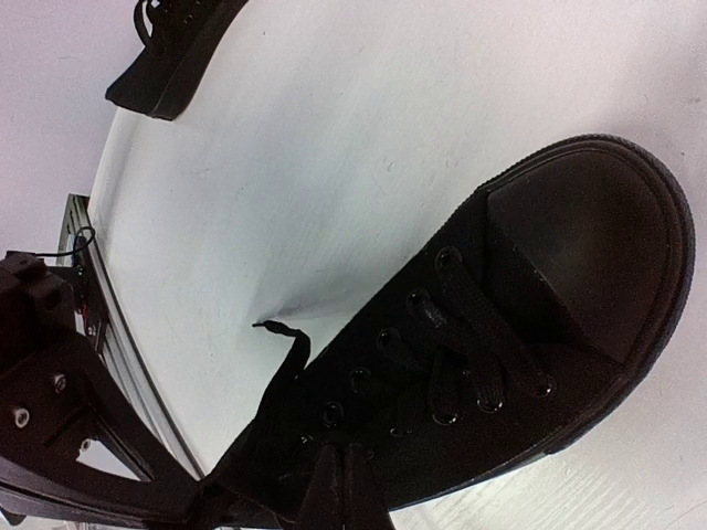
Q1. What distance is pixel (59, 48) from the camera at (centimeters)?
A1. It's about 37.6 cm away.

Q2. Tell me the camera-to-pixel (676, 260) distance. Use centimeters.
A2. The camera is 7.3 cm from pixel (676, 260).

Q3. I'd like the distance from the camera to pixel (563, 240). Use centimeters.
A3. I'd estimate 9.0 cm.

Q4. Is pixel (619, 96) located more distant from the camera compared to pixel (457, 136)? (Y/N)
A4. N

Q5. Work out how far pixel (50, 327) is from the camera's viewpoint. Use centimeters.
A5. I'd say 10.9 cm.

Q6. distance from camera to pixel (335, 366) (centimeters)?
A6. It's roughly 13.6 cm from the lens.

